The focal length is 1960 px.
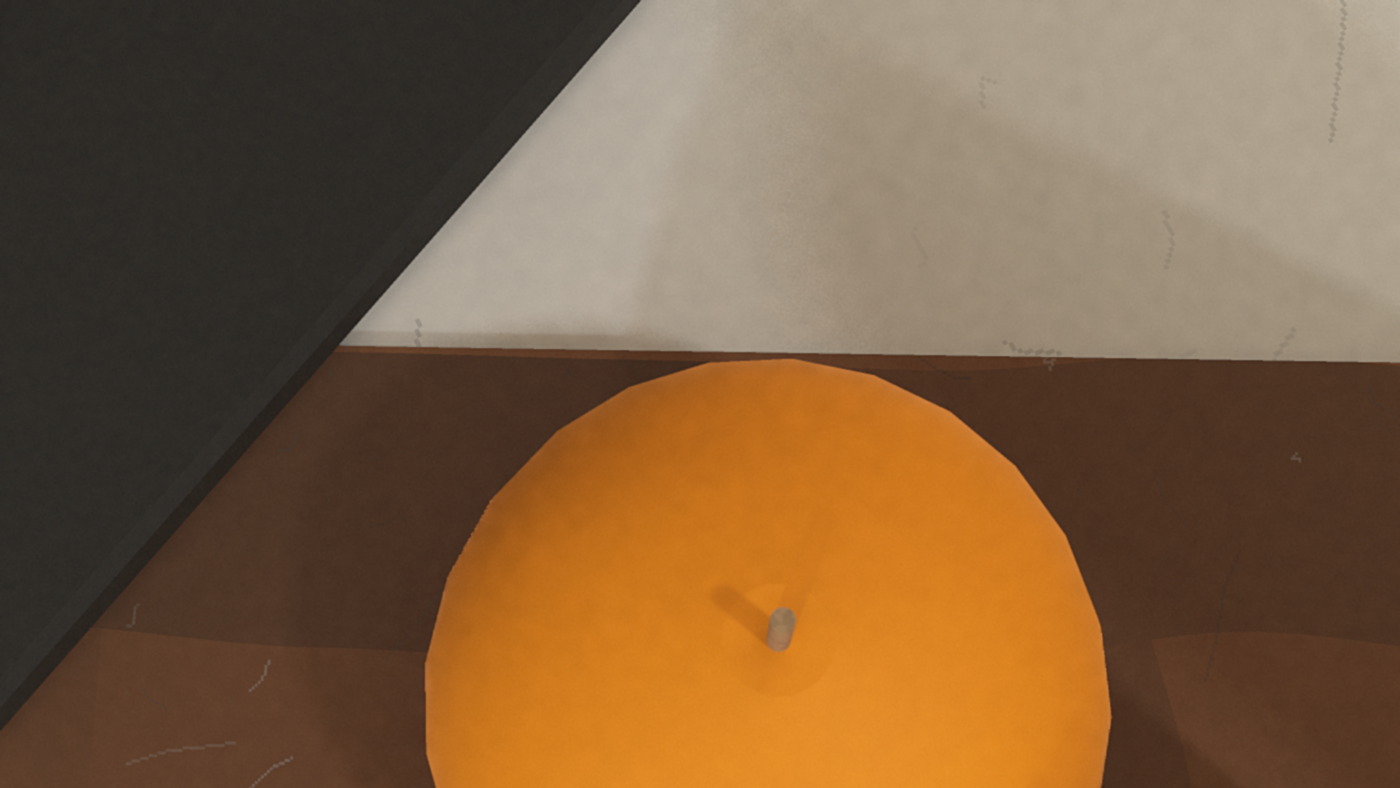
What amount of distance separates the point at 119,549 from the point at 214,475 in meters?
0.017

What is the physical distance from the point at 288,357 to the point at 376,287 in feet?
0.055

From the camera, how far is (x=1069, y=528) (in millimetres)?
277

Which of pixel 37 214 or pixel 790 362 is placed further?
pixel 37 214

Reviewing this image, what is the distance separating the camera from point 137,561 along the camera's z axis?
0.884 ft

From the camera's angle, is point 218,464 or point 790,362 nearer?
point 790,362

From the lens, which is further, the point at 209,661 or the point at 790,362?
the point at 209,661

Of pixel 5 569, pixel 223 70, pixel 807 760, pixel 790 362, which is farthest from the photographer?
pixel 223 70

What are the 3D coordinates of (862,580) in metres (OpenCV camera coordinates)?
(0.017, 0.019, 0.200)

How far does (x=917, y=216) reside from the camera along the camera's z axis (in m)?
0.293

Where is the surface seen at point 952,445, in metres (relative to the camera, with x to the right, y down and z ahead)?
(0.028, 0.006, 0.217)

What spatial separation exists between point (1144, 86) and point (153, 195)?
148 mm

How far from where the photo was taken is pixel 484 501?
0.278 metres

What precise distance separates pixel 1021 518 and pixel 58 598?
5.17 inches

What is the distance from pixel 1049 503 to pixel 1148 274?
39 mm

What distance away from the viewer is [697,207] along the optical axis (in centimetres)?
29.3

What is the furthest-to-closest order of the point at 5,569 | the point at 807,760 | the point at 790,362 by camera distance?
the point at 5,569 → the point at 790,362 → the point at 807,760

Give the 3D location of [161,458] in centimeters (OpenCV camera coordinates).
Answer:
(-7.4, 0.9, 26.9)

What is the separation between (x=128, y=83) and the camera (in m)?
0.286

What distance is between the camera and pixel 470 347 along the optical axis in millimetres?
286

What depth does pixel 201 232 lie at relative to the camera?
10.99 inches

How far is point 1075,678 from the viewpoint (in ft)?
0.689

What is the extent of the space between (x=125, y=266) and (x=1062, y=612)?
0.144 m
